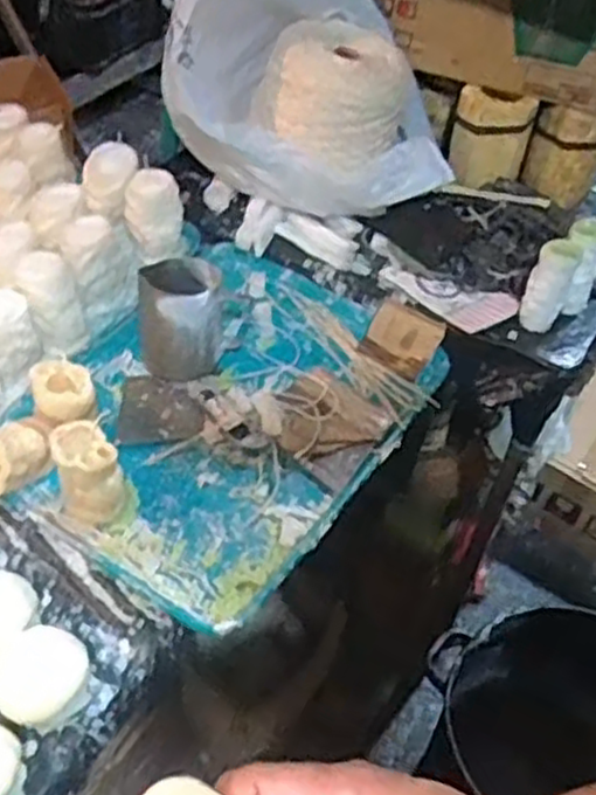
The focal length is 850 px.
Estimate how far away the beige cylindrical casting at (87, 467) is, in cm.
82.5
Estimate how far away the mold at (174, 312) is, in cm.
93.7
